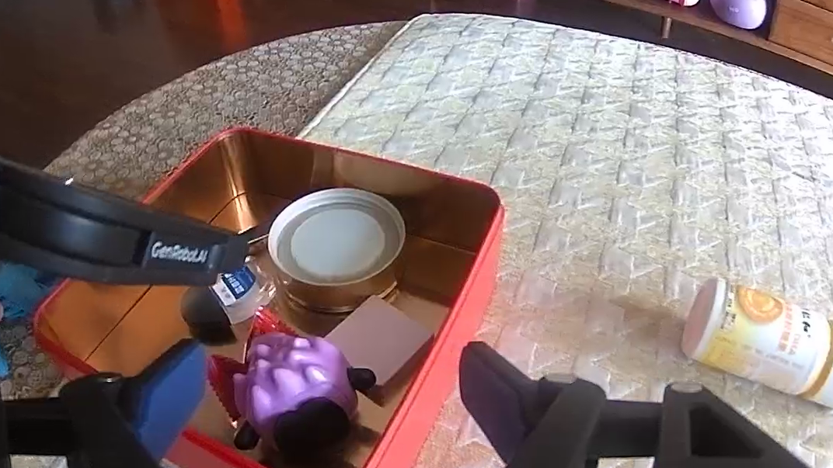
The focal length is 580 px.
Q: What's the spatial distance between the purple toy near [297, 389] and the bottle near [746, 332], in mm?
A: 215 mm
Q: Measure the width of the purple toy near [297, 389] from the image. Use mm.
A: 54 mm
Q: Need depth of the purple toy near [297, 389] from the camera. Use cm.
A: 22.9 cm
